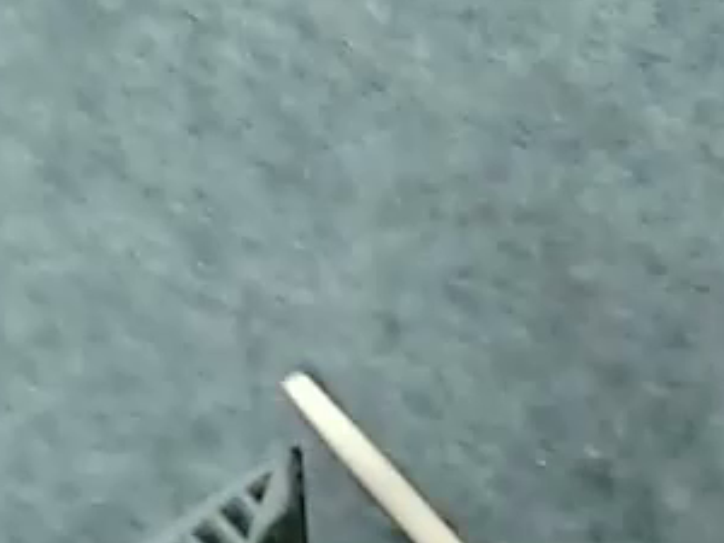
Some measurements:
- distance from camera to point (346, 527) in millimetres? Just the number.
= 175
- depth from camera for point (8, 37)
I need it in millimetres. Just the number.
= 184
- At what distance from the camera does point (327, 85) appear in millimetres? Just the number.
= 200
- Depth reading at point (22, 20) in millimetres? Just the number.
= 185
- Tell me the distance from the viewpoint to point (129, 428). I need it in millimetres. Just the number.
= 170
- What's the distance to point (206, 269) from the camera position in millimetres? Just the number.
= 183
- So how far away from us is point (225, 114) in this picture in millimetres? Just the number.
= 192
- Distance, point (8, 37) to point (225, 114) in millimetres? Just the number.
= 37
